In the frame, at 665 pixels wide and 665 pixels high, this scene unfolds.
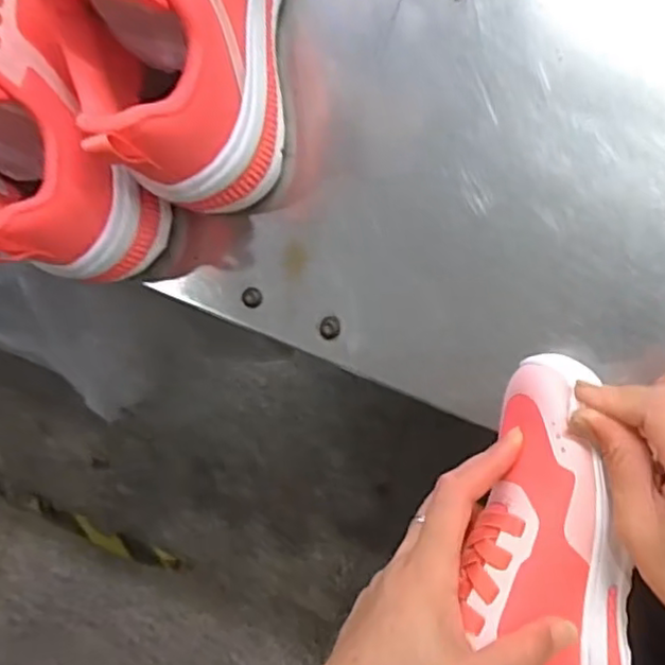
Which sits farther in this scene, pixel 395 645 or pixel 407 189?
pixel 407 189

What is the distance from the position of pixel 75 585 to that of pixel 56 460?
0.729 feet

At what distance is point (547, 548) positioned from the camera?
0.29 meters

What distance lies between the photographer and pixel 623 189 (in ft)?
1.17

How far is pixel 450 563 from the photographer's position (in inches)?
11.63

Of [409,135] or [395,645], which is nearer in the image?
[395,645]

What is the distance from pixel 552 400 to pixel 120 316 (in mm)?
436

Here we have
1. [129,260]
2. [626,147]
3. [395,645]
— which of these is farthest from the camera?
[129,260]

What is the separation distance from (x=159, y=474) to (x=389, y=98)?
1.00 meters

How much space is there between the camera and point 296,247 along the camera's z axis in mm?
439

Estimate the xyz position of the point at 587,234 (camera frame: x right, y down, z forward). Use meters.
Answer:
(0.141, -0.054, 0.364)

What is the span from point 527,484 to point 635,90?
0.22m

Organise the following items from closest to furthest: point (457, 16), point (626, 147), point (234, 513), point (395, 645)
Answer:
point (395, 645) → point (626, 147) → point (457, 16) → point (234, 513)

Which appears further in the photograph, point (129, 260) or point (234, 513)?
point (234, 513)

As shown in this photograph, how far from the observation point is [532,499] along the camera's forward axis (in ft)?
0.99

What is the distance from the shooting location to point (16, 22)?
39.6 cm

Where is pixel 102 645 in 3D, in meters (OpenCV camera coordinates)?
(-0.378, 0.551, 1.305)

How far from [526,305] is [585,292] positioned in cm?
3.4

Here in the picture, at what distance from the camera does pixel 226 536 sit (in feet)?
4.04

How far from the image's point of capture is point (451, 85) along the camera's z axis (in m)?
0.40

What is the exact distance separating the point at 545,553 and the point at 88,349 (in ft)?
1.45

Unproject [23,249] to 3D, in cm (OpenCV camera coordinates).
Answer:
(-14.0, -3.7, 39.1)

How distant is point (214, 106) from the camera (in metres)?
0.38
